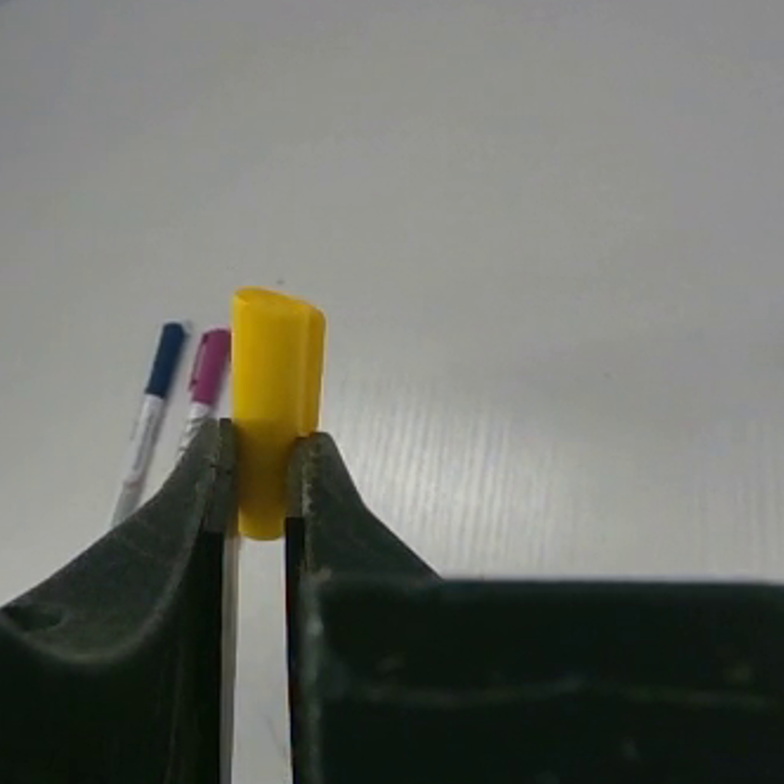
Suppose a leash fixed at the camera lets a toy go as far as the yellow cap at (277, 329) at most. Could the toy get to the magenta-capped pen at (208, 371)?
Answer:
no
Suppose the robot wants the magenta-capped pen at (208, 371) to leave its view as fast as possible. Should it rotate the camera right or left?
Answer:
right
Which border of the frame, right or left, lies nearest the blue-capped pen at (171, 341)?
Answer:
left
